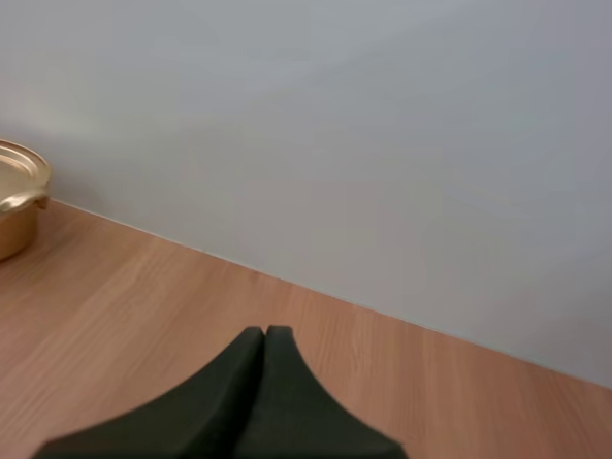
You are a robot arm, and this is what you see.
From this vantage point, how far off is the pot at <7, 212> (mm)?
Approximately 363mm
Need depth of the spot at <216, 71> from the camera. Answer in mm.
Approximately 384mm
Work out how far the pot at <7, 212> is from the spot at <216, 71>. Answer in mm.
Approximately 230mm
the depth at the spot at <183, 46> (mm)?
Approximately 380mm
